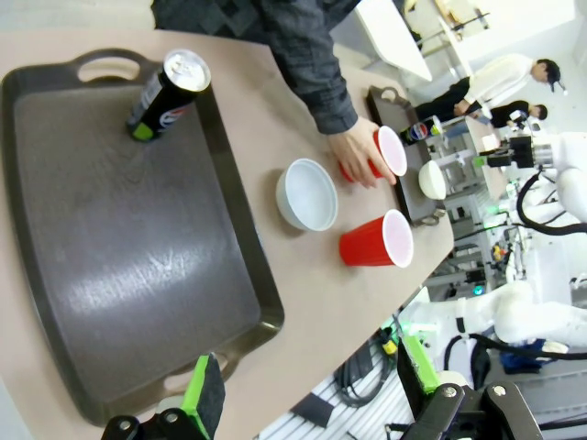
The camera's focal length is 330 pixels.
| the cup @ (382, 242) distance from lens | 20.1 inches |
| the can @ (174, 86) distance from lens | 11.6 inches |
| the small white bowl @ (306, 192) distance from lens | 21.8 inches |
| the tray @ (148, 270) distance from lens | 14.3 inches |
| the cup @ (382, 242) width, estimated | 3.0 inches |
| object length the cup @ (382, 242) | 5.1 inches |
